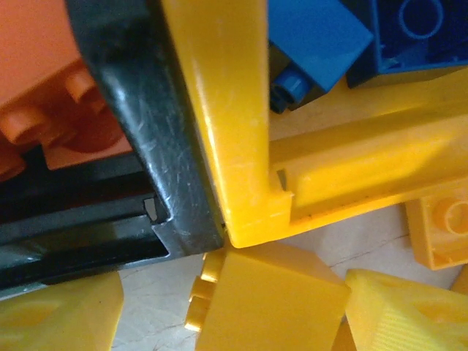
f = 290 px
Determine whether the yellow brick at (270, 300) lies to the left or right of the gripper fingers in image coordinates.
right
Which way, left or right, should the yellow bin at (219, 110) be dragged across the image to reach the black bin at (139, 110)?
left
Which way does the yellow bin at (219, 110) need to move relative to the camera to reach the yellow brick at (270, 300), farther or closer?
farther
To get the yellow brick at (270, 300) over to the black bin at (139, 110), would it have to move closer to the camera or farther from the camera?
closer
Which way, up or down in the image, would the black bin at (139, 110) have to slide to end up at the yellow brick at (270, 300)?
down
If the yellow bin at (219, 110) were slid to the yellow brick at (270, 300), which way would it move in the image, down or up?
down
